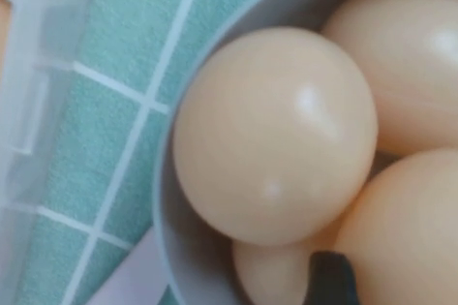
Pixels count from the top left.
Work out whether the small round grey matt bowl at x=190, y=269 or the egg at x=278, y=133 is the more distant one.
the small round grey matt bowl
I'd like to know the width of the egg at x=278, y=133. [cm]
4.1 centimetres
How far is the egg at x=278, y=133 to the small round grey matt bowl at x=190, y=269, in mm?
56 millimetres
